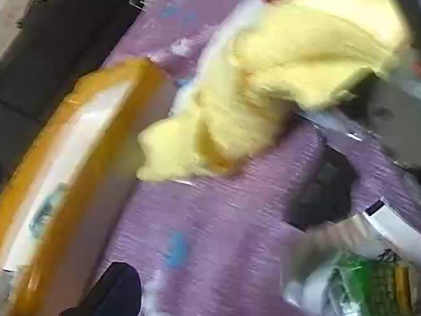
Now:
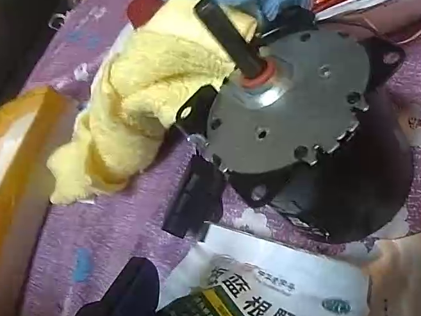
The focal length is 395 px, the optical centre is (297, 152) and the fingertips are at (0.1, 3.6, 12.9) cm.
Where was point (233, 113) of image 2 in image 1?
[403, 103]
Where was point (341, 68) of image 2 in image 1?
out of view
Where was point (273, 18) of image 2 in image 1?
out of view
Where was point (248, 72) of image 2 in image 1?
out of view
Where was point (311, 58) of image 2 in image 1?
out of view
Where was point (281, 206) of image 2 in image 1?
out of view
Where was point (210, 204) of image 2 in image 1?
[342, 197]
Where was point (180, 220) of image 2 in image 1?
[308, 212]
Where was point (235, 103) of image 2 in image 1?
[404, 93]
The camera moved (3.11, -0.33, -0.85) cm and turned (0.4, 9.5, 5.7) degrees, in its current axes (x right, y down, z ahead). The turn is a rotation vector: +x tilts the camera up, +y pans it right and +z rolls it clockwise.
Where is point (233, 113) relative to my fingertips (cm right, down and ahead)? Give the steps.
In image 1: (403, 103)
Lens distortion: small
Without the rotation = (403, 103) rotated by (-0.4, -9.5, -5.7) degrees = (330, 100)
Disparity in x = 330 − 233 = 97 px
Pixels from centre = 330 − 297 = 33 px
Depth = (focal length × move right − pixels from centre × move ahead) ÷ disparity = (395 × 3.11 − 33 × (-0.85)) ÷ 97 = (1228.45 − (-28.05)) ÷ 97 = 1256.5 ÷ 97 = 13.0 cm
Right of the camera = (x − centre x) × depth ÷ focal length = (233 − 297) × 13.0 ÷ 395 = -2.1 cm
Down from the camera = (y − centre y) × depth ÷ focal length = (113 − 152) × 13.0 ÷ 395 = -1.3 cm
From the fingertips = (right, down, depth) − fingertips = (-2.1, -1.3, 13.0) − (0.1, 3.6, 12.9) = (-2.2, -4.9, 0.1) cm
Between the fingers? no
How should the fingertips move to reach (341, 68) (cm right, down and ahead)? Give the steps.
In image 1: out of view, so can't triangulate
Depth by eye ≈ 11.4 cm
Right of the camera = (x − centre x) × depth ÷ focal length = (341 − 297) × 11.4 ÷ 395 = 1.3 cm
Down from the camera = (y − centre y) × depth ÷ focal length = (68 − 152) × 11.4 ÷ 395 = -2.4 cm
From the fingertips = (right, down, depth) − fingertips = (1.3, -2.4, 11.4) − (0.1, 3.6, 12.9) = (1.2, -6.0, -1.5) cm
Between the fingers? no
